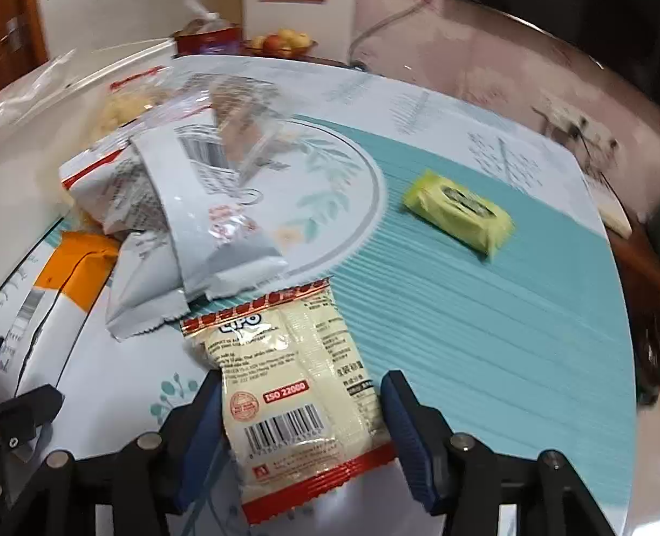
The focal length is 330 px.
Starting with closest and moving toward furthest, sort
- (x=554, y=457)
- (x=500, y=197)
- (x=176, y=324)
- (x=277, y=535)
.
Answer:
(x=554, y=457), (x=277, y=535), (x=176, y=324), (x=500, y=197)

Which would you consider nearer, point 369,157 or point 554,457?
point 554,457

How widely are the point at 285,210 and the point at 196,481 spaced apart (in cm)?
16.1

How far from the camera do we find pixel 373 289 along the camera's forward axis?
0.166m

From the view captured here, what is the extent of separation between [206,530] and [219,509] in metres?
0.010

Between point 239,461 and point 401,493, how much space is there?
6.3cm

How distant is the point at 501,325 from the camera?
15.8 cm

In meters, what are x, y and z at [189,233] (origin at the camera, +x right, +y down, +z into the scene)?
(-0.057, -0.015, 0.127)

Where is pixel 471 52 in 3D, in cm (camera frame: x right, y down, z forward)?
(52.5, -79.0, 93.5)

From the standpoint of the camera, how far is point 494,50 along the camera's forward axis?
89.1 centimetres

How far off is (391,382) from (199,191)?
107mm

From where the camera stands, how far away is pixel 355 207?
0.680ft

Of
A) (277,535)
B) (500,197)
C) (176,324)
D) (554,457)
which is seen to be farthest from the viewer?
(500,197)

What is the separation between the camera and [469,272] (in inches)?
7.12

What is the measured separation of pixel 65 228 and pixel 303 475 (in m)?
0.219

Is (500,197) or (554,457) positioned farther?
(500,197)

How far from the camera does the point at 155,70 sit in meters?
0.200

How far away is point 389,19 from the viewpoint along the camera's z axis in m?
0.970

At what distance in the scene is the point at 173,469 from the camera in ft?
0.208

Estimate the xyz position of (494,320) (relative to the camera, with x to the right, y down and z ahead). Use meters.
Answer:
(0.088, 0.027, 0.160)

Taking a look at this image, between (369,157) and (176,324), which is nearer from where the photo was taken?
(176,324)

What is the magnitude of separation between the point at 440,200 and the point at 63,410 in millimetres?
237

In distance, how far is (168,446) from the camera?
7.0 centimetres
